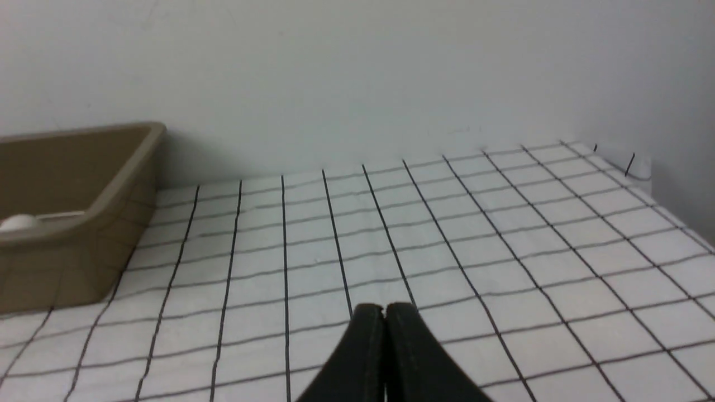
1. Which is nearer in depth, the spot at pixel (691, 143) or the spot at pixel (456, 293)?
the spot at pixel (456, 293)
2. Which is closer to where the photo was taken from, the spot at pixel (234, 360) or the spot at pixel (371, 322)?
the spot at pixel (371, 322)
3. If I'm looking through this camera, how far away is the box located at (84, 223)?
about 0.37 m
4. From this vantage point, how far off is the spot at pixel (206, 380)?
about 0.34 m
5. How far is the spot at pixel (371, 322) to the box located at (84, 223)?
about 0.34 m
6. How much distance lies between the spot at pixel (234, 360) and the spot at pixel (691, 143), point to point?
about 0.62 m
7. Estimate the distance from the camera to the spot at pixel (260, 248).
about 0.48 m
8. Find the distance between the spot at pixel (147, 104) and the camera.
about 0.55 m
